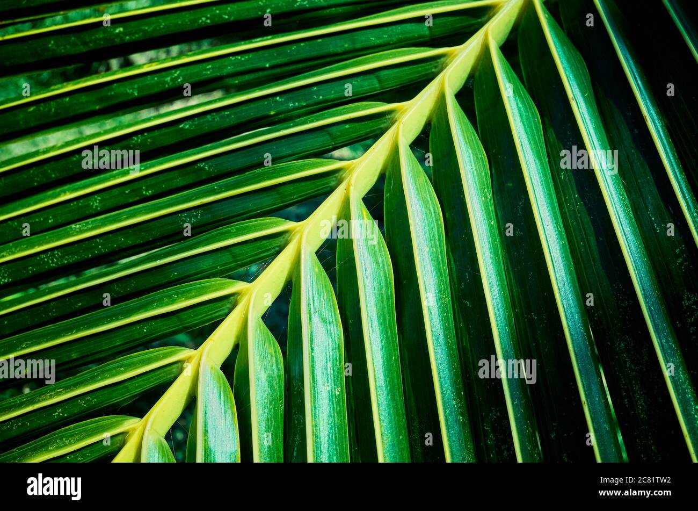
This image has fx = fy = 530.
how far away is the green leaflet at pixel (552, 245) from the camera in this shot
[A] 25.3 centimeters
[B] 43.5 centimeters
[B] 43.5 centimeters

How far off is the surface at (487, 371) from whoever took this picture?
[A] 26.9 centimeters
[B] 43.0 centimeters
[B] 43.0 centimeters

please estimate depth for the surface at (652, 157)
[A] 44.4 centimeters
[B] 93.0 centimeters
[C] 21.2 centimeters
[A] 44.4 centimeters

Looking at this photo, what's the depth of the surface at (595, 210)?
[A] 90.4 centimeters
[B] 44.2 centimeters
[B] 44.2 centimeters

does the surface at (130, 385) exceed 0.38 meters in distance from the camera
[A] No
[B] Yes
[B] Yes

